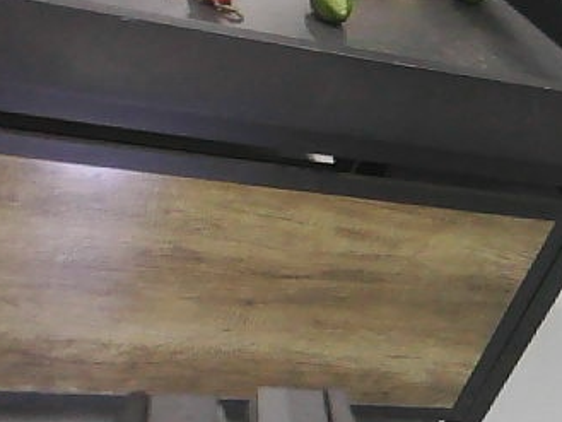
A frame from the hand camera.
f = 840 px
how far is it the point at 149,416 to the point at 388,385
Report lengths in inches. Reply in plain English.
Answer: In the real scene, the point at 149,416 and the point at 388,385 are separated by 50.8 inches, point to point.
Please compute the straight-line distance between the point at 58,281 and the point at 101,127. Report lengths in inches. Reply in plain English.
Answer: Taking depth into account, the point at 58,281 and the point at 101,127 are 8.9 inches apart.
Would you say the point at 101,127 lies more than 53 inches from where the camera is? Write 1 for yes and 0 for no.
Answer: 0
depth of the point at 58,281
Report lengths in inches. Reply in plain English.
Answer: Relative to the camera, the point at 58,281 sits at a depth of 42.9 inches.
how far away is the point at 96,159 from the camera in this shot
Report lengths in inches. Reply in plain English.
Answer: The point at 96,159 lies at roughly 39.4 inches from the camera.
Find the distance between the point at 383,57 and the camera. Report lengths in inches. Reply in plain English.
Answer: The point at 383,57 sits 37.0 inches from the camera.
